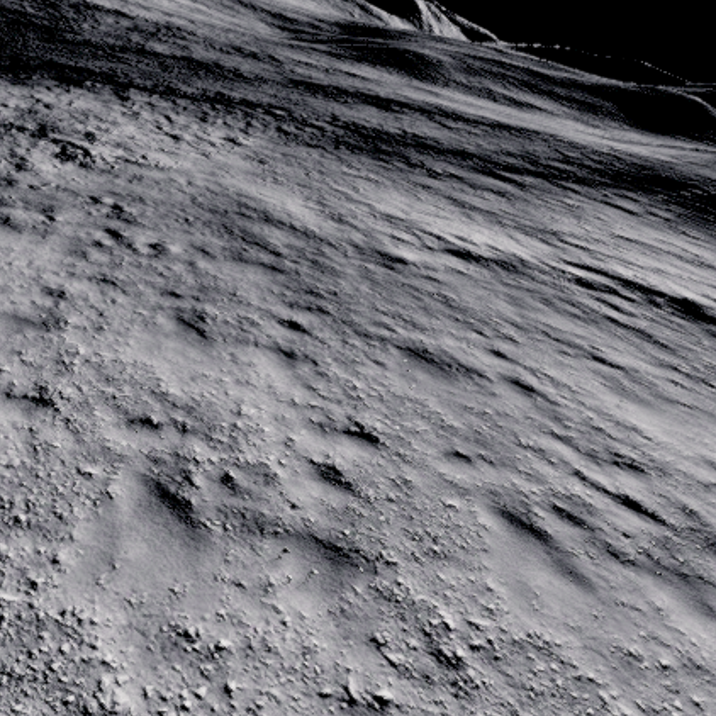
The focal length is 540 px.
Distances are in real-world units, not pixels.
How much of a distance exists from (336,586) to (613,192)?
110 feet

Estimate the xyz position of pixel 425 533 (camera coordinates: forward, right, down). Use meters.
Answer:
(5.97, 0.70, 1.93)

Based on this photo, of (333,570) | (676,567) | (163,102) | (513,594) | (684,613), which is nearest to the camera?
(333,570)

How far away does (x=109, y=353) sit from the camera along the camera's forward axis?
7.47 meters

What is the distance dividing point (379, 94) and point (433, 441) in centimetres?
5285

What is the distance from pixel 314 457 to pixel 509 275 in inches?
472

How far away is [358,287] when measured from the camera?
12.6m

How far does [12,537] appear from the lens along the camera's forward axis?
172 inches

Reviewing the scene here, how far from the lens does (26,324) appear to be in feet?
24.9

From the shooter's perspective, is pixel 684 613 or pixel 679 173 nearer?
pixel 684 613

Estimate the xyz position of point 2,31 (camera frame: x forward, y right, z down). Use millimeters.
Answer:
(48489, -33211, -30363)

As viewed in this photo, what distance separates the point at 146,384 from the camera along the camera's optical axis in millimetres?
7020

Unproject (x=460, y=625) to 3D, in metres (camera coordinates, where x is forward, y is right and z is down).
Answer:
(5.02, 0.92, 2.47)

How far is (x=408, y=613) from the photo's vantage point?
496cm

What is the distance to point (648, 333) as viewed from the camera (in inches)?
604

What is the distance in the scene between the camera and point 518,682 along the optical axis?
15.3 ft

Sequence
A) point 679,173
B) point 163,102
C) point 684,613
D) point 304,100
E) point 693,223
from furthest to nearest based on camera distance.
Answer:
point 304,100 > point 679,173 > point 163,102 > point 693,223 > point 684,613

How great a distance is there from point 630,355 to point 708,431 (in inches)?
120

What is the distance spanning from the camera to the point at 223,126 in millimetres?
30449

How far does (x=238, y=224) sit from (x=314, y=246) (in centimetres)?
226

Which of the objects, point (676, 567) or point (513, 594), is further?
point (676, 567)

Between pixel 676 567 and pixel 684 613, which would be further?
pixel 676 567

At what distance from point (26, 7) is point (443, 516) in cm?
7833
